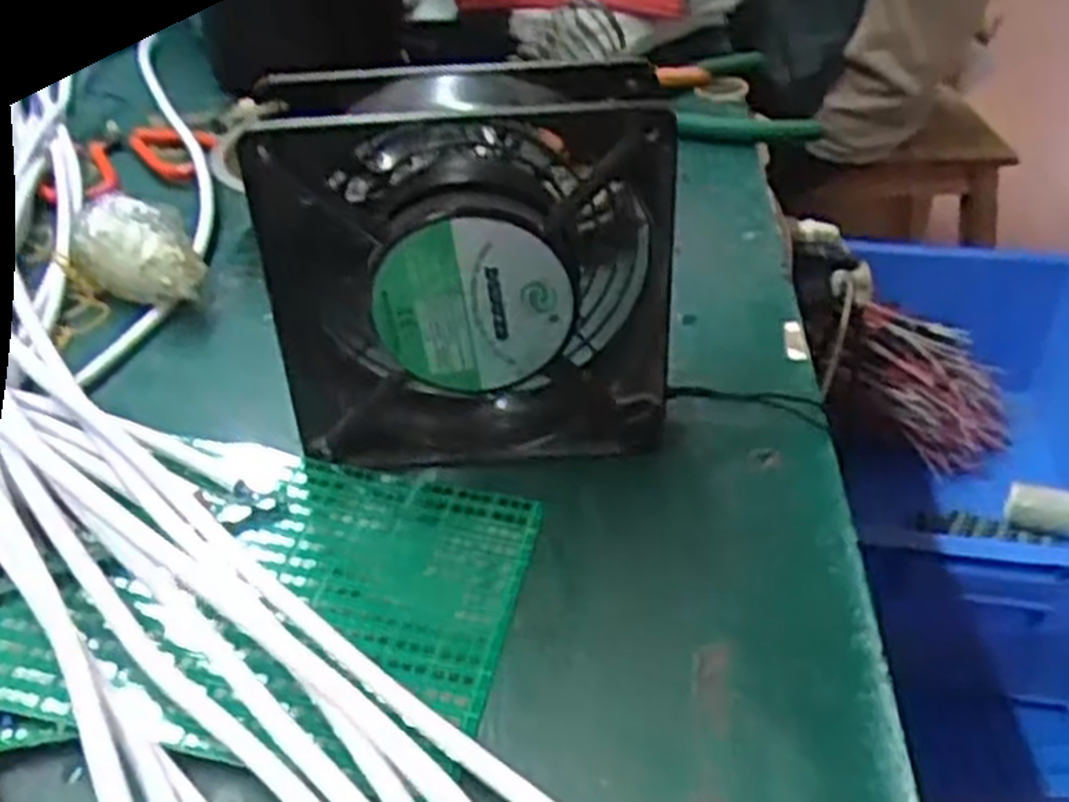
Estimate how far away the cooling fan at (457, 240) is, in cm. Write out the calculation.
Edges: (251, 221), (674, 221)
Real span ≈ 13.2 cm
Span in pixels = 674 − 251 = 423 px
Focal length ≈ 1050 px
Distance = focal length × real span / span in pixels = 1050 × 13.2 / 423 = 32.8 cm
